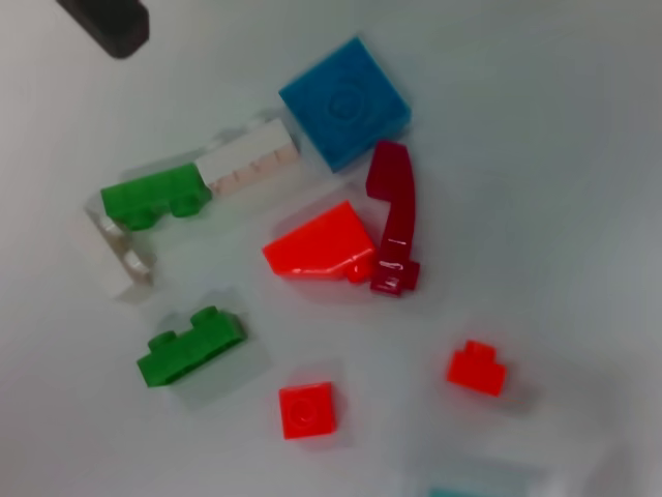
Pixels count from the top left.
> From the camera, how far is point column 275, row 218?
0.213 meters
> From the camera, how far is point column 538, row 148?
0.208 meters
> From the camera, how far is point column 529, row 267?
0.202 meters
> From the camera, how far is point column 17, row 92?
0.230 meters
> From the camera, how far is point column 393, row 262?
0.197 meters
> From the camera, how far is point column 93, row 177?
0.222 meters
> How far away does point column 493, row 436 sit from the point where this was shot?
0.196 meters
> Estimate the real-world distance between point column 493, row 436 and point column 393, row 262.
0.062 meters
